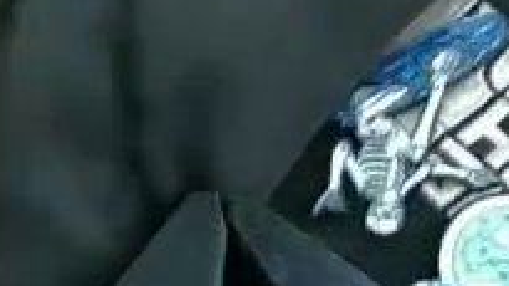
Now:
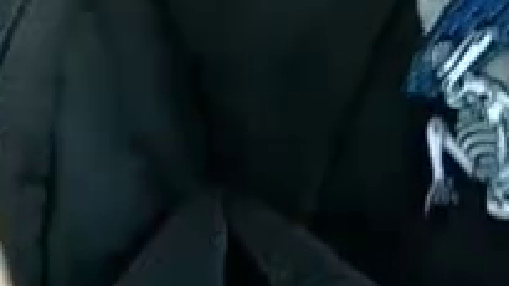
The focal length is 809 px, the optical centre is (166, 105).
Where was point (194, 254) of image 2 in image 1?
on the gripper
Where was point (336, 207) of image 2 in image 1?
moved
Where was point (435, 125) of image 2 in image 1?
moved
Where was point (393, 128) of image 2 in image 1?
moved
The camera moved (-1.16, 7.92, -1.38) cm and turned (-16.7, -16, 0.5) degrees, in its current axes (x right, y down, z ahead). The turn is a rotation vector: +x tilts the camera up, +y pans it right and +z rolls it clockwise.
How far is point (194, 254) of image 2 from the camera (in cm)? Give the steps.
In image 1: it moves with the camera, so can't triangulate
Depth by eye ≈ 8.5 cm
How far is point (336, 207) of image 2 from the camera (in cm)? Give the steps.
In image 1: it moved, so can't triangulate
Depth by eye ≈ 10.6 cm
